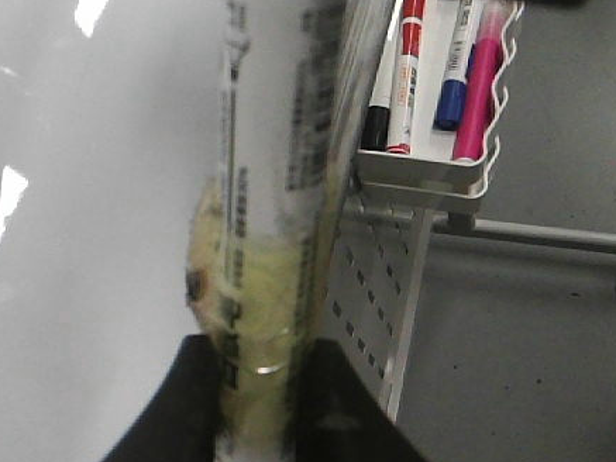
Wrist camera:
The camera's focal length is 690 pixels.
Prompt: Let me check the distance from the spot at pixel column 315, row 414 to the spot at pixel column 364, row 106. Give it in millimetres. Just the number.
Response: 196

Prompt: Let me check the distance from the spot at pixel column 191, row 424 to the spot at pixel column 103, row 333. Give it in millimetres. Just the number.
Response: 130

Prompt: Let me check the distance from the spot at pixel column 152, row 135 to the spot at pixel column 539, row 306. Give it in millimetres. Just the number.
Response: 961

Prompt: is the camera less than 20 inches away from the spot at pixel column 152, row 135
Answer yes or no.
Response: yes

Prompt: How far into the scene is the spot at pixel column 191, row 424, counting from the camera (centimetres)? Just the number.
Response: 8.6

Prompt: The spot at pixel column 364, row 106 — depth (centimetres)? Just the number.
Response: 27.5

